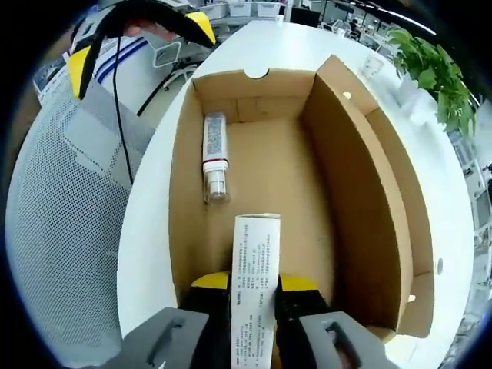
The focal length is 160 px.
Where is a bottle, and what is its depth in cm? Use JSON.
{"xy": [214, 157], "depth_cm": 16.8}
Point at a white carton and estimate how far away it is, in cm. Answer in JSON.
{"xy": [254, 277], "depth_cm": 8.6}
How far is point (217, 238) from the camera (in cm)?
16.6
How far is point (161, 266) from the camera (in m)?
0.16
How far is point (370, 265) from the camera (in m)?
0.11
